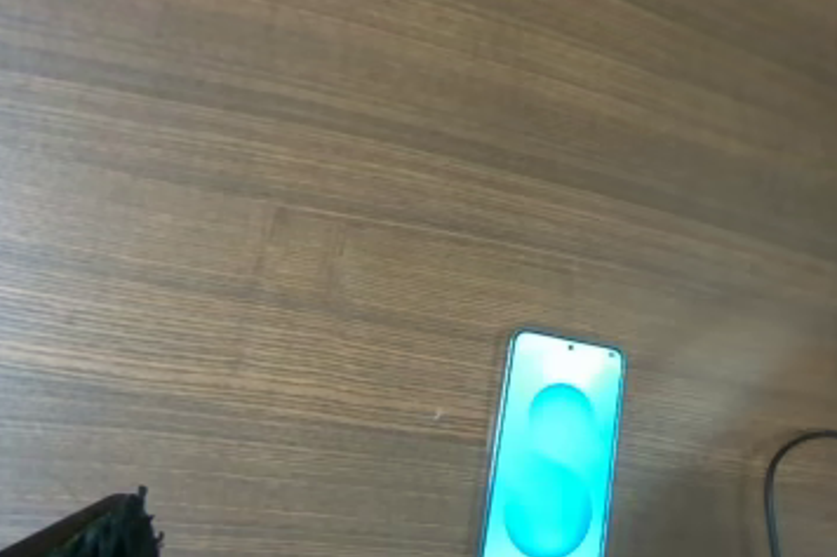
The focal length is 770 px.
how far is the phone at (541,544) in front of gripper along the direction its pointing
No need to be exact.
9 inches
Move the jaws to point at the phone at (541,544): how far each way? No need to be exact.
0 inches to the right; 9 inches down
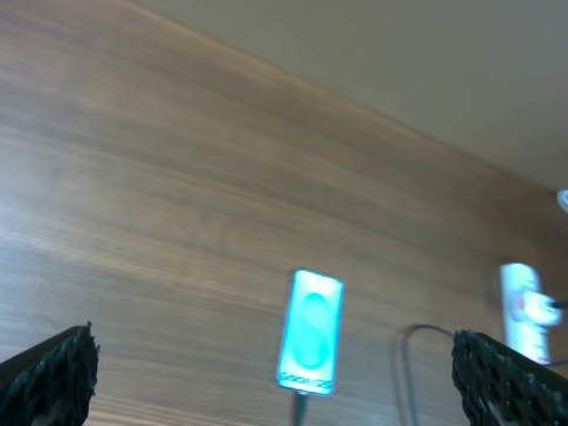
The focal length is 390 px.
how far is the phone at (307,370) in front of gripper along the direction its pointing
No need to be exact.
10 inches
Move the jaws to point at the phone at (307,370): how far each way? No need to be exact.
1 inch to the right; 12 inches down
